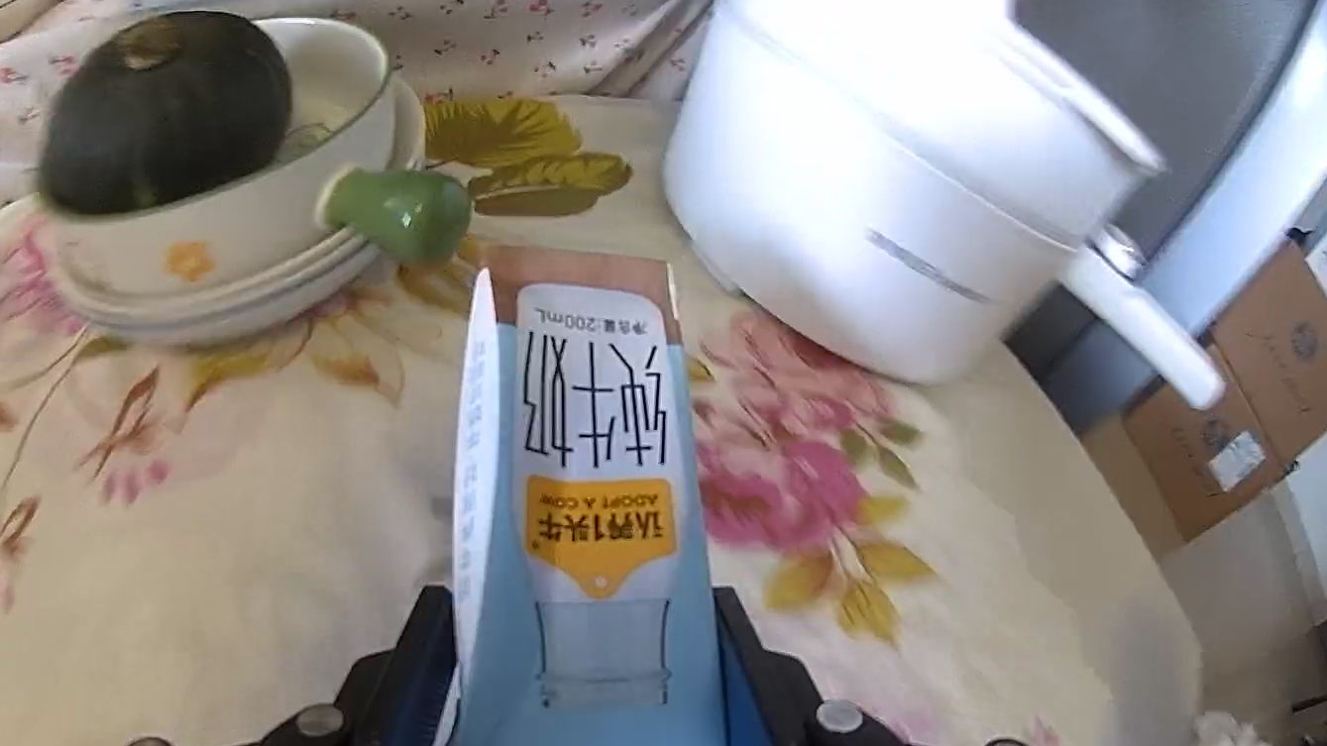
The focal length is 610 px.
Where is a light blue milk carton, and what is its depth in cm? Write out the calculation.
Position in the image: (584, 541)
Endpoints: (454, 520), (703, 533)
Apparent size = sqrt((703 - 454)**2 + (533 - 520)**2) = 249 px
Physical size ~ 4.4 cm
Distance = focal length * physical size / apparent size = 610 * 4.4 / 249 = 10.8 cm
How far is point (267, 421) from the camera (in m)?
0.18
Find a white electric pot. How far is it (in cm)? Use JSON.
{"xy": [881, 185], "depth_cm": 18.8}
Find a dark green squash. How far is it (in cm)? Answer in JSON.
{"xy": [166, 110], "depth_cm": 13.6}
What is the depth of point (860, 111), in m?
0.17
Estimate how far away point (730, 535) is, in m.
0.20
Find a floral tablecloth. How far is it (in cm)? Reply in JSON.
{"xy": [207, 582], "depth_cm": 15.5}
